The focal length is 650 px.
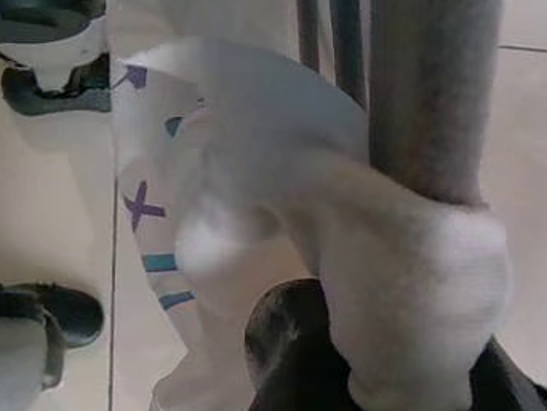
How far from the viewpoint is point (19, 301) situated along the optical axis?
44.7cm

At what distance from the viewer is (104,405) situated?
0.751 metres

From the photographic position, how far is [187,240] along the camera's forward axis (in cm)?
11.4

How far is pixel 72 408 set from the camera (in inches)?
29.49

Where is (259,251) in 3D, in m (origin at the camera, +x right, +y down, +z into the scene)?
(-0.002, 0.007, 0.102)

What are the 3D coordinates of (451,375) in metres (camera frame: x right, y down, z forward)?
(0.017, 0.016, 0.059)

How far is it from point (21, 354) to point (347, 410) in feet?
1.207

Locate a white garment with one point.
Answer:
(296, 200)

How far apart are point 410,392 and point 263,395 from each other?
0.052ft

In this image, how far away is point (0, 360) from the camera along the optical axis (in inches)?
13.91

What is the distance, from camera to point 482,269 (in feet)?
0.187

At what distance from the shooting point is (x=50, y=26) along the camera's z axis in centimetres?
43.7

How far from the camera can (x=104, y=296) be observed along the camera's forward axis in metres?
0.758
